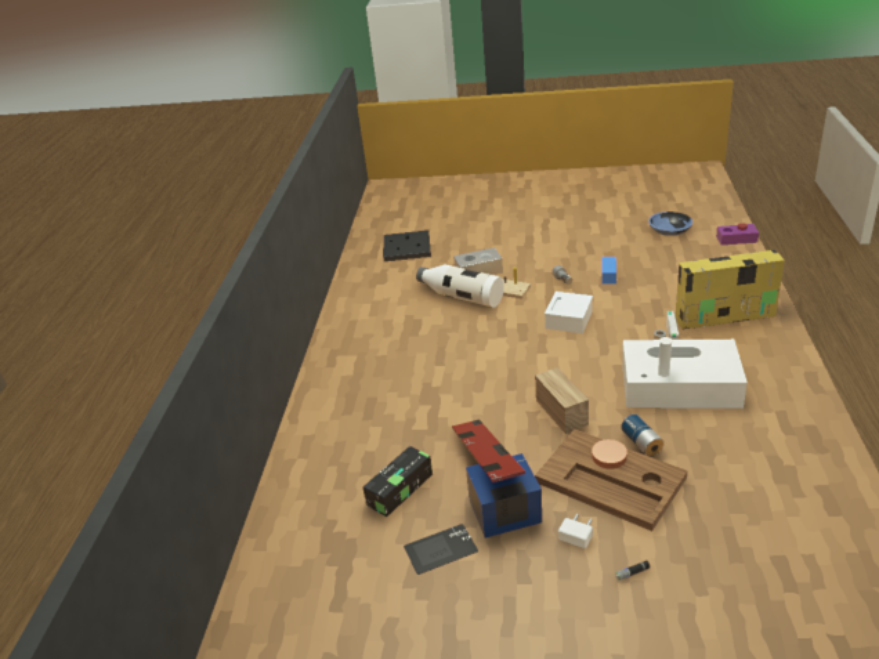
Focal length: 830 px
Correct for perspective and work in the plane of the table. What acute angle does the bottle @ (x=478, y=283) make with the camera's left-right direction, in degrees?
32 degrees.
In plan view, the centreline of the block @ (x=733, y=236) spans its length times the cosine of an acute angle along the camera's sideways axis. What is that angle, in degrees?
1 degree.
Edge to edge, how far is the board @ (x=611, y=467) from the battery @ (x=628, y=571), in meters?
0.055 m.
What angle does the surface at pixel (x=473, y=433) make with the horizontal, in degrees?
22 degrees.
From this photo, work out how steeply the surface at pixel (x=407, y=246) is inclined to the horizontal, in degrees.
0 degrees.
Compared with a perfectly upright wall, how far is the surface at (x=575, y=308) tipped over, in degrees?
90 degrees.
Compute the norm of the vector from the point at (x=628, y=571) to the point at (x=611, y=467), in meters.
0.175 m.
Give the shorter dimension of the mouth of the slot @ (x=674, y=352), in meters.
0.029 m.
